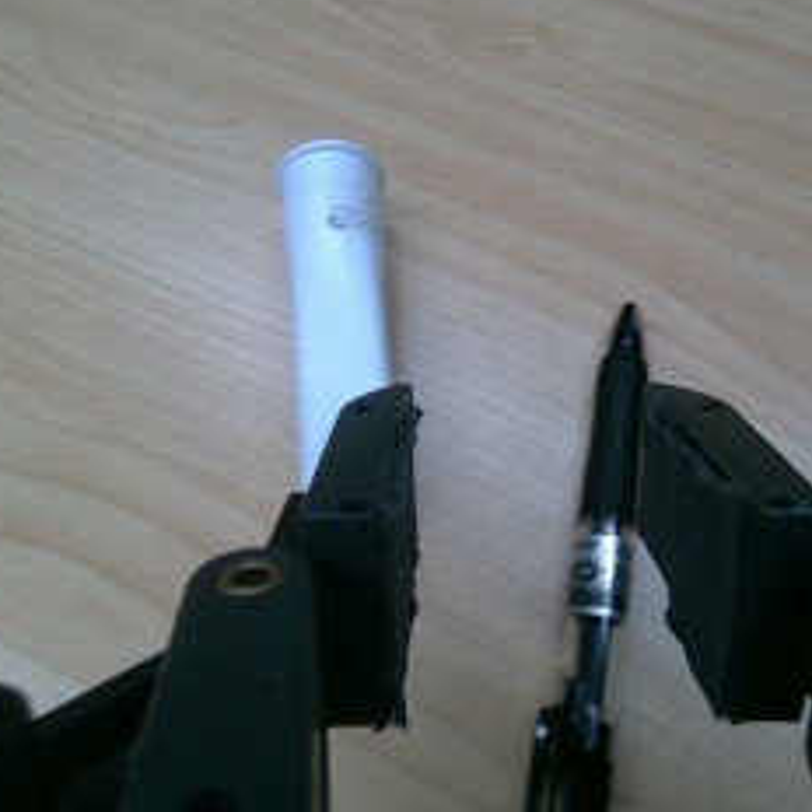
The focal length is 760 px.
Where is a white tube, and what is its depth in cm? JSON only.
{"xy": [327, 169], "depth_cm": 17.3}
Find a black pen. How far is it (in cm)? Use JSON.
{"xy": [572, 733], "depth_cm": 13.7}
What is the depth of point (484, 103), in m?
0.218
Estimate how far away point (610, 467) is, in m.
0.161
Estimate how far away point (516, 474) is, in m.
0.164
